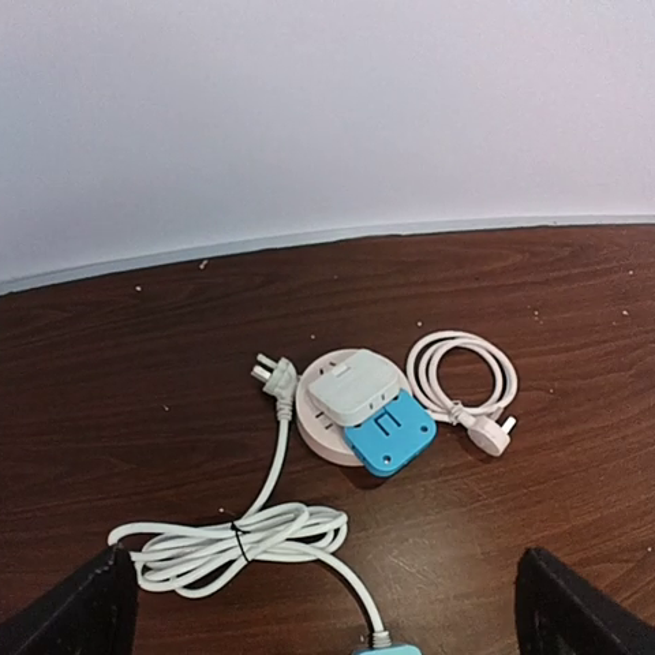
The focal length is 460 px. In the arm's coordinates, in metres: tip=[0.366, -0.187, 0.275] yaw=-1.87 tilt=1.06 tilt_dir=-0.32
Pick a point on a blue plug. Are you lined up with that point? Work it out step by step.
Blue plug: at (386, 442)
Spot straight below the gripper: (311, 619)
Error right in the image ~ 0.054 m
Error up in the image ~ 0.132 m
Image right, in the arm's axes = (cos(yaw), sin(yaw)) = (cos(-1.87), sin(-1.87)) = (-0.295, -0.956)
Image up, in the arm's axes = (-sin(yaw), cos(yaw)) = (0.956, -0.295)
Move = error right * image right + error up * image up = 0.054 * (-0.295, -0.956) + 0.132 * (0.956, -0.295) = (0.110, -0.091) m
Goal = tip + move = (0.366, -0.187) + (0.110, -0.091) = (0.476, -0.278) m
Distance to move = sqrt(0.110**2 + (-0.091)**2) = 0.143 m
Lined up (within 0.02 m)? 0.143 >= 0.02, so no
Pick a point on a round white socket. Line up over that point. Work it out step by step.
Round white socket: at (324, 435)
Spot straight below the gripper: (311, 619)
Error right in the image ~ 0.006 m
Error up in the image ~ 0.144 m
Image right, in the arm's axes = (cos(yaw), sin(yaw)) = (cos(-1.87), sin(-1.87)) = (-0.295, -0.956)
Image up, in the arm's axes = (-sin(yaw), cos(yaw)) = (0.956, -0.295)
Move = error right * image right + error up * image up = 0.006 * (-0.295, -0.956) + 0.144 * (0.956, -0.295) = (0.136, -0.048) m
Goal = tip + move = (0.366, -0.187) + (0.136, -0.048) = (0.502, -0.235) m
Distance to move = sqrt(0.136**2 + (-0.048)**2) = 0.144 m
Already lined up (within 0.02 m)? 0.144 >= 0.02, so no
